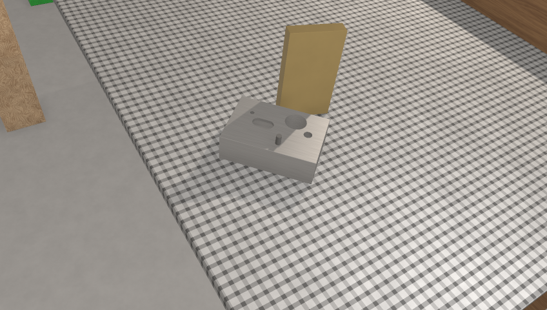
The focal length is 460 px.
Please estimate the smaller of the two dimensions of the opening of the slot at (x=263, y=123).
2.3 centimetres
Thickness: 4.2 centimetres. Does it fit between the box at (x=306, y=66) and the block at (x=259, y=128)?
No
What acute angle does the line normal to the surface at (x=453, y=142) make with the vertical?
0°
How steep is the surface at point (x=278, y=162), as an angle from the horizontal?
90°
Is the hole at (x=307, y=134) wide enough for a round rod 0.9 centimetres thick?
Yes
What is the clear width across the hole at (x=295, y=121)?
4.4 centimetres
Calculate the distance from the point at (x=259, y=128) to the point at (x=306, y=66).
15.8 centimetres
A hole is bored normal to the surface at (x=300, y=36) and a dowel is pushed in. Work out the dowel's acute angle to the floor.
2°
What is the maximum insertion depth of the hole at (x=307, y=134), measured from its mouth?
0.8 centimetres
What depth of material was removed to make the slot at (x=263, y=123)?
0.6 centimetres
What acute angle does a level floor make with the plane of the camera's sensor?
44°
